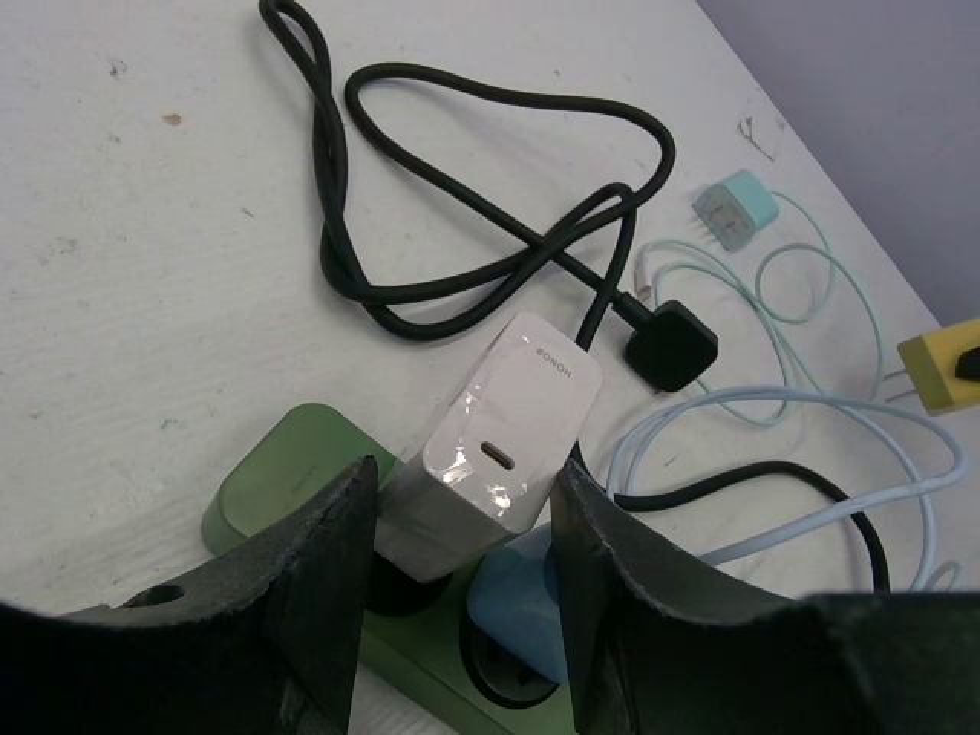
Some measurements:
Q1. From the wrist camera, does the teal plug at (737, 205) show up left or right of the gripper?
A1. right

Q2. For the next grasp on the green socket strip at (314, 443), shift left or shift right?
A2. left

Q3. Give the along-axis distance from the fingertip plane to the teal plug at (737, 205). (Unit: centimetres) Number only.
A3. 24.8

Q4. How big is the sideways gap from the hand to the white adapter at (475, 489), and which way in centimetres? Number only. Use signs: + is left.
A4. -0.3

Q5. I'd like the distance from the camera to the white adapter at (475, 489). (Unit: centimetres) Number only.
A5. 12.2

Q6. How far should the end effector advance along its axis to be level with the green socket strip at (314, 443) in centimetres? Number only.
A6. 1.8

